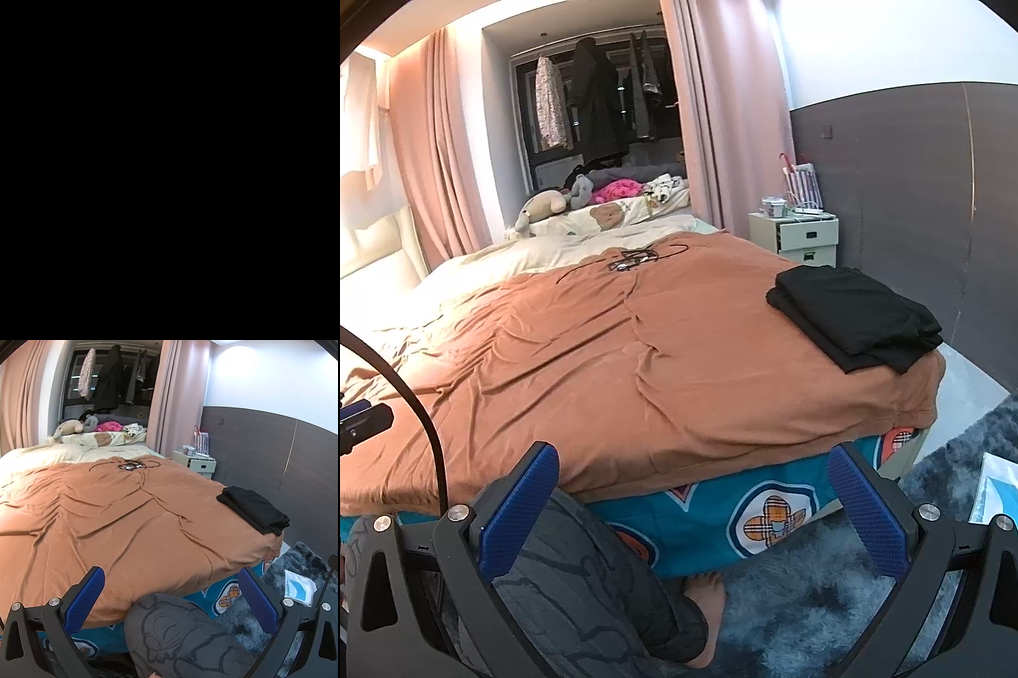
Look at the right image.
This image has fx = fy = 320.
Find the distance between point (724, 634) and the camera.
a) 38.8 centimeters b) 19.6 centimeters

a

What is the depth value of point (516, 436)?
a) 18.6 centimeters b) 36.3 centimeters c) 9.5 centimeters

b

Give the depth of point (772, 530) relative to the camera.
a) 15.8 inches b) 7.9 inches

a

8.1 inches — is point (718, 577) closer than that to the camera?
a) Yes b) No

b

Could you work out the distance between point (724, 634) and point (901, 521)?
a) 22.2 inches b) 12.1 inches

a

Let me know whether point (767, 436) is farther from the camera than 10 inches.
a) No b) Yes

b

